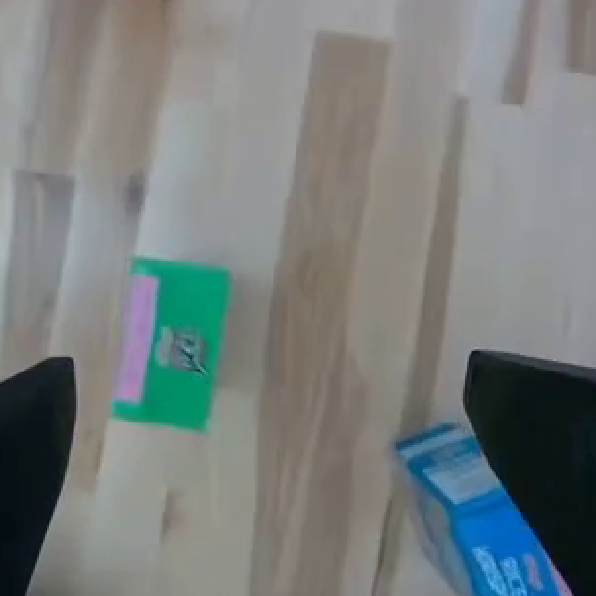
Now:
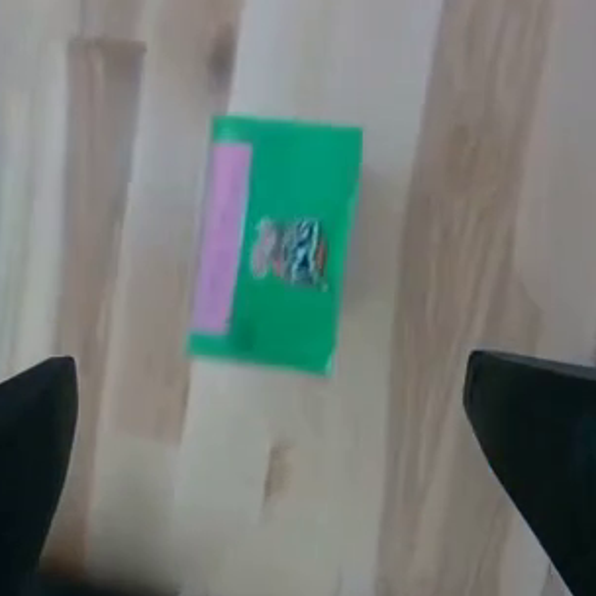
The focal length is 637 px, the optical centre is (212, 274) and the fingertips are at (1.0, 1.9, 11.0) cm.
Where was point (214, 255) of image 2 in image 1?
[132, 350]
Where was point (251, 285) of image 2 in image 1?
[156, 371]
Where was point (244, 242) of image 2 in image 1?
[152, 341]
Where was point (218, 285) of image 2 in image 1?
[134, 369]
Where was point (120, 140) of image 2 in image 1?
[54, 250]
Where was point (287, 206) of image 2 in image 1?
[181, 319]
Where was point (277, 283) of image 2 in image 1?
[173, 370]
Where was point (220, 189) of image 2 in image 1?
[136, 305]
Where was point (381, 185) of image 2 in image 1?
[252, 296]
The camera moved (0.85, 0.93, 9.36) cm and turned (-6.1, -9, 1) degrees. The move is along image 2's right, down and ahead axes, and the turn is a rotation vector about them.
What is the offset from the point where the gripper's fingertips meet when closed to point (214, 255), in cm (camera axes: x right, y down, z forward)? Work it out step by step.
In image 1: (132, 350)
Lens distortion: small
Corrected for the turn = (132, 350) rotated by (6.1, 9, -1) degrees = (234, 282)
Parallax in y = 282 − 255 = 27 px
Pixels from centre = 282 − 274 = 8 px
Depth = (focal length × move down − pixels from centre × move ahead) / parallax = (637 × 0.93 − 8 × 9.36) / 27 = (592.41 − 74.88) / 27 = 517.53 / 27 = 19.2 cm
Right of the camera = (x − centre x) × depth / focal length = (214 − 212) × 19.2 / 637 = 0.1 cm
Down from the camera = (y − centre y) × depth / focal length = (255 − 274) × 19.2 / 637 = -0.6 cm
From the fingertips = (right, down, depth) − fingertips = (0.1, -0.6, 19.2) − (1.0, 1.9, 11.0) = (-0.9, -2.5, 8.2) cm
Between the fingers? no
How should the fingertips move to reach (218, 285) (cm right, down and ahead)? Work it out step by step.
In image 1: (134, 369)
Lens distortion: small
Corrected for the turn = (134, 369) rotated by (6.1, 9, -1) degrees = (236, 300)
Parallax in x = 236 − 218 = 18 px
Pixels from centre = 236 − 212 = 24 px
Depth = (focal length × move right − pixels from centre × move ahead) / parallax = (637 × 0.85 − 24 × 9.36) / 18 = (541.45 − 224.64) / 18 = 316.81 / 18 = 17.6 cm
Right of the camera = (x − centre x) × depth / focal length = (218 − 212) × 17.6 / 637 = 0.2 cm
Down from the camera = (y − centre y) × depth / focal length = (285 − 274) × 17.6 / 637 = 0.3 cm
From the fingertips = (right, down, depth) − fingertips = (0.2, 0.3, 17.6) − (1.0, 1.9, 11.0) = (-0.8, -1.6, 6.6) cm
Between the fingers? no
